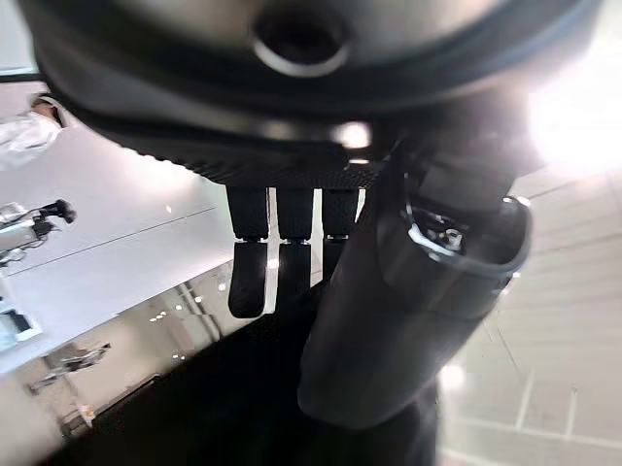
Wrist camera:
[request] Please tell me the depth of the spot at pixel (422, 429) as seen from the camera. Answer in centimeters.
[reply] 9.4 centimeters
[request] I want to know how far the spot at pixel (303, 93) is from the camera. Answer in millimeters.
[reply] 53 millimeters
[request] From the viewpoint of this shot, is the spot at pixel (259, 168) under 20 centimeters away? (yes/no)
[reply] yes
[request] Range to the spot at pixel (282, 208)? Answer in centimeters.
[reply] 13.9 centimeters
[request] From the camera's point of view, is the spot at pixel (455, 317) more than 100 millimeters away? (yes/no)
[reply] no
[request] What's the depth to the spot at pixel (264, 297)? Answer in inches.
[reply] 5.8 inches
